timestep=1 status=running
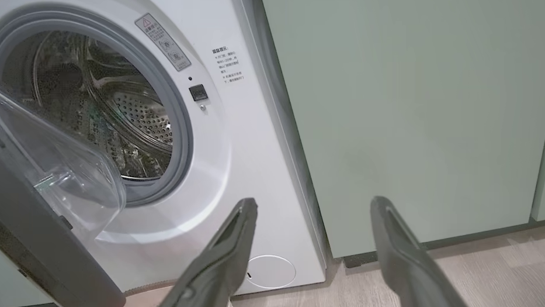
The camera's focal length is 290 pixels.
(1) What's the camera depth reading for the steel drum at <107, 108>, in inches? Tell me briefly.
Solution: Roughly 31.3 inches from the viewpoint.
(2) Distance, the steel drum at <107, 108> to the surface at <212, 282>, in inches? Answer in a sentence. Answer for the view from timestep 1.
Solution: The distance is about 33.0 inches.
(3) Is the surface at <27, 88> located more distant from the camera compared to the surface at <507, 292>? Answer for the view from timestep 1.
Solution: yep
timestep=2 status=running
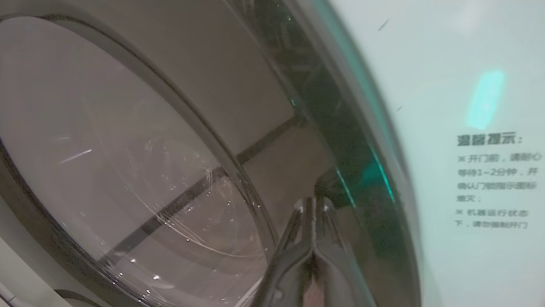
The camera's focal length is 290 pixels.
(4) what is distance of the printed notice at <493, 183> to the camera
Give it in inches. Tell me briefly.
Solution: Somewhere near 4.7 inches.
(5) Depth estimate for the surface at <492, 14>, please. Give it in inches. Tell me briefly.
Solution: Maybe 3.8 inches.
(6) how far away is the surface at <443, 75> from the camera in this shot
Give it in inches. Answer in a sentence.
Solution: I'd estimate 4.4 inches.
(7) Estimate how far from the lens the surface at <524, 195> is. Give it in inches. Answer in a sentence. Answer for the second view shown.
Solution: It's 4.5 inches away.
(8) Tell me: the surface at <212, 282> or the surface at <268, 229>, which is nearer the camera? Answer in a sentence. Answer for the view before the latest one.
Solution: The surface at <212, 282> is nearer the lens.
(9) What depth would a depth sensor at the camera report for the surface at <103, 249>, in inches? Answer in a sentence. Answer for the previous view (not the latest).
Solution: I'd say 25.2 inches.
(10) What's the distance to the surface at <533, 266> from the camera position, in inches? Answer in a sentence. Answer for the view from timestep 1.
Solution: The depth is 20.0 inches.
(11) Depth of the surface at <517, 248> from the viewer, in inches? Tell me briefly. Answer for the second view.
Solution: Estimated at 5.0 inches.
